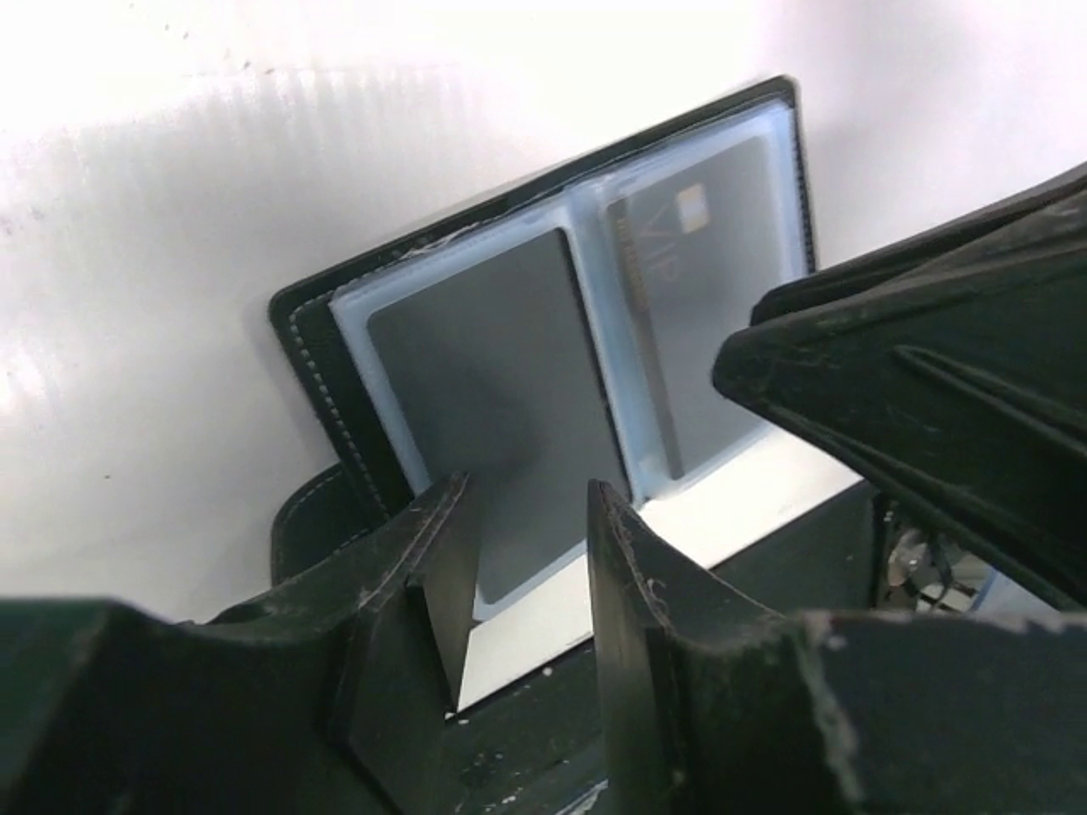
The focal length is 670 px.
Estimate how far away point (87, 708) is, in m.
0.031
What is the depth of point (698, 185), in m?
0.177
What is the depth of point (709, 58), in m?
0.176
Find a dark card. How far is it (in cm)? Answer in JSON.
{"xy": [484, 352], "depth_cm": 15.5}
